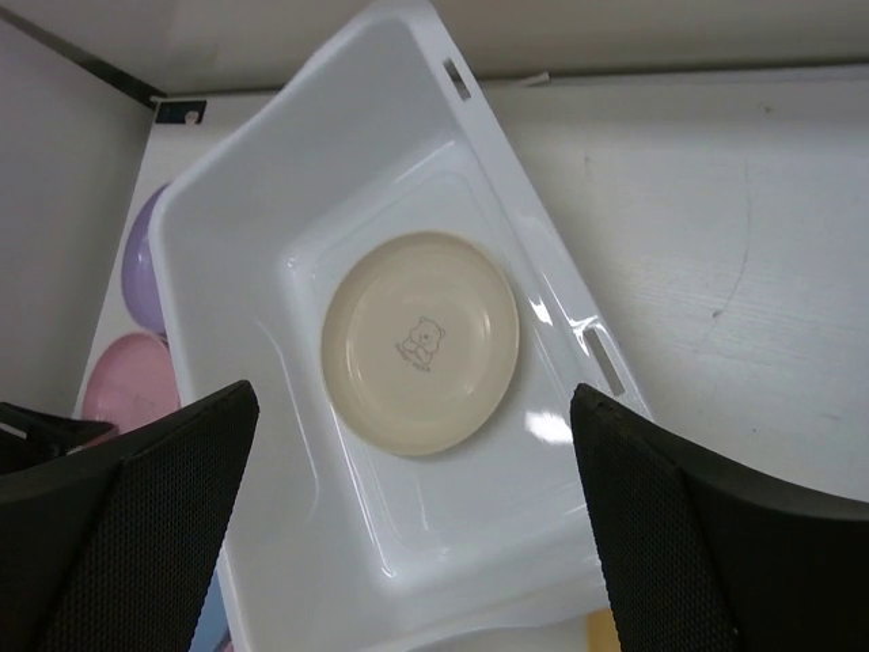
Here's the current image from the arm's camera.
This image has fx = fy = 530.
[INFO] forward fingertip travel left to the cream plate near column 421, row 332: 23.2cm
